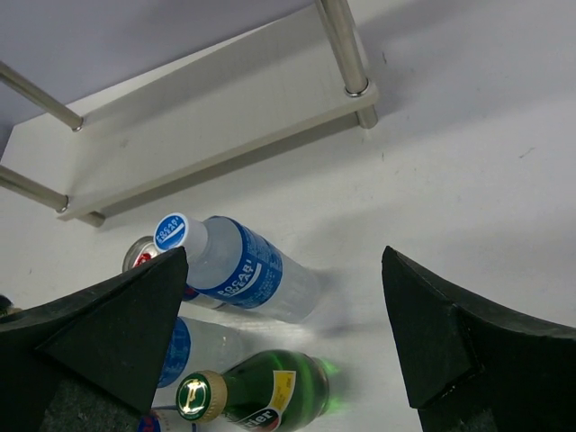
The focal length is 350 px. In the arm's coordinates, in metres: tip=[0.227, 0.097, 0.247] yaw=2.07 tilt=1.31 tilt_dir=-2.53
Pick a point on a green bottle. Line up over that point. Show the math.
Green bottle: at (276, 391)
Where the gripper would land: (385, 323)
Gap right in the image ≈ -0.062 m
Gap up in the image ≈ -0.057 m
Image right, in the arm's axes = (cos(yaw), sin(yaw)) = (cos(2.07), sin(2.07)) = (-0.479, 0.878)
Image up, in the arm's axes = (-sin(yaw), cos(yaw)) = (-0.878, -0.479)
Move = gap right * image right + gap up * image up = -0.062 * (-0.479, 0.878) + (-0.057) * (-0.878, -0.479) = (0.080, -0.027) m
Goal = tip + move = (0.227, 0.097) + (0.080, -0.027) = (0.307, 0.070) m
Length of the move = sqrt(0.080^2 + (-0.027)^2) = 0.084 m
Lined up to begin with (within 0.02 m)? 0.084 >= 0.02, so no
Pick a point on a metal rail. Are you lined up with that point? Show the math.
Metal rail: at (335, 13)
Where the gripper would land: (385, 323)
Gap right in the image ≈ 0.009 m (measured parallel to the ground, though from here the point appears left of the landing spot)
Gap up in the image ≈ 0.248 m
Image right, in the arm's axes = (cos(yaw), sin(yaw)) = (cos(2.07), sin(2.07)) = (-0.479, 0.878)
Image up, in the arm's axes = (-sin(yaw), cos(yaw)) = (-0.878, -0.479)
Move = gap right * image right + gap up * image up = 0.009 * (-0.479, 0.878) + 0.248 * (-0.878, -0.479) = (-0.222, -0.111) m
Goal = tip + move = (0.227, 0.097) + (-0.222, -0.111) = (0.005, -0.014) m
Length of the move = sqrt((-0.222)^2 + (-0.111)^2) = 0.248 m
Lined up (within 0.02 m)? 0.248 >= 0.02, so no
